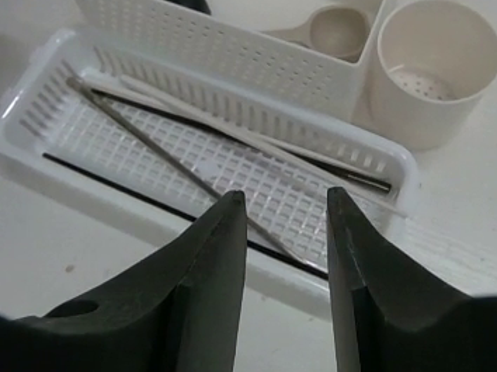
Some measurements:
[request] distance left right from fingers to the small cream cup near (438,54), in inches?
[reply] Roughly 4.0 inches to the right for the small cream cup near (438,54).
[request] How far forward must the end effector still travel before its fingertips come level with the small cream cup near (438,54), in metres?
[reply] 0.214 metres or so.
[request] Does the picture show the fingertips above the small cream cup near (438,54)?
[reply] No.
